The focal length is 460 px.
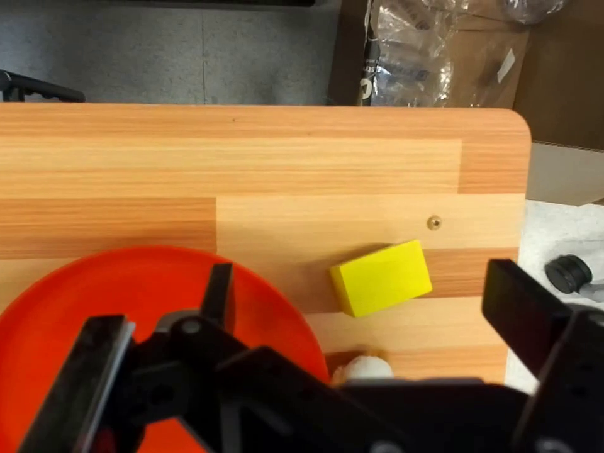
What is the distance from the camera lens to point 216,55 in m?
0.755

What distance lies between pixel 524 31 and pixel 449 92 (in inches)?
6.47

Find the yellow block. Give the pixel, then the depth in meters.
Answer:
(384,282), 0.243 meters

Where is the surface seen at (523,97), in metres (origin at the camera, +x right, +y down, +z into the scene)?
(0.379, -0.222, 0.808)

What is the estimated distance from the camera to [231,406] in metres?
0.093

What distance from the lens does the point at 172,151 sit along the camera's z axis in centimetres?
23.5

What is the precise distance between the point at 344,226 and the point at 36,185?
162 mm

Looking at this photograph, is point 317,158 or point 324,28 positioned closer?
point 317,158

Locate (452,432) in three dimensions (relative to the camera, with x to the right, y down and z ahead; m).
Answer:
(0.027, 0.037, 0.084)

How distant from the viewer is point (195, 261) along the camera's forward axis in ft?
0.768

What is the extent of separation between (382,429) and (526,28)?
905 mm

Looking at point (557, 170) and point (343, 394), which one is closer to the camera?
point (343, 394)

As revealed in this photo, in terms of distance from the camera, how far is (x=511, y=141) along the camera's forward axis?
0.263 metres

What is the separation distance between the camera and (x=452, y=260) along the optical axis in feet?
0.893

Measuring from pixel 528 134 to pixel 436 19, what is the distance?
601 millimetres

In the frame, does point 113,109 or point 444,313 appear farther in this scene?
point 444,313

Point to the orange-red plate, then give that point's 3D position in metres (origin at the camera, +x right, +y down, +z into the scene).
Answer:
(132, 283), at (-0.088, 0.030, 0.236)

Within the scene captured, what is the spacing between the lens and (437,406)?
3.57 inches

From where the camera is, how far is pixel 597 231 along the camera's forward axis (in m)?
0.919

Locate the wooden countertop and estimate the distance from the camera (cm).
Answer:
(89, 167), 23.0 cm
